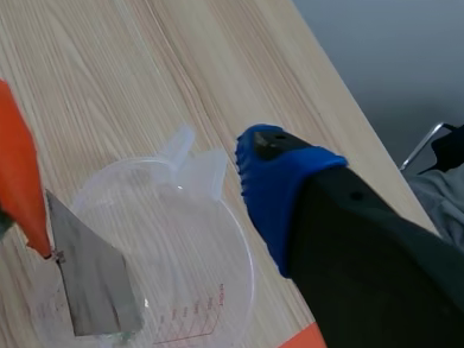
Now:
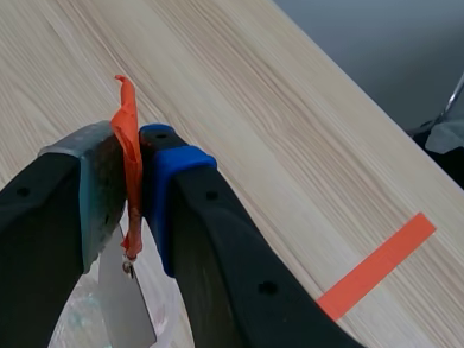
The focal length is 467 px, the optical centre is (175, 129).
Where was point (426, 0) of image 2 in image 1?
[404, 64]
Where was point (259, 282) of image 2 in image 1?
on the gripper
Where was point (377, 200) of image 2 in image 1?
hidden
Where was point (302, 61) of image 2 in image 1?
[322, 79]
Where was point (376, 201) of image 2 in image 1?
hidden
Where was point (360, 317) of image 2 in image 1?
hidden
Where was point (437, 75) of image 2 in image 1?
[389, 136]
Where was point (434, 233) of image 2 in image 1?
hidden
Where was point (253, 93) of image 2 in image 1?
[279, 95]
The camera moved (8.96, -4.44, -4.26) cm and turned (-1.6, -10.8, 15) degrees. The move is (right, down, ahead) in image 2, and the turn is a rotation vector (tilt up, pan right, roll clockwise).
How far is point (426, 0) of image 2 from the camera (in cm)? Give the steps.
In image 1: (404, 64)
Lens distortion: small
Corrected for the turn = (404, 64) rotated by (1.6, 10.8, -15) degrees = (496, -34)
Disparity in x = 496 - 426 = 70 px
Pixels from centre = 496 - 175 = 321 px
Depth = (focal length * move right - pixels from centre * move ahead) / disparity = (467 * 8.96 - 321 * (-4.26)) / 70 = (4184.32 - (-1367.46)) / 70 = 5551.78 / 70 = 79.3 cm
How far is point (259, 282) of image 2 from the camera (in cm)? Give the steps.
In image 1: it moves with the camera, so can't triangulate
Depth: about 6.8 cm
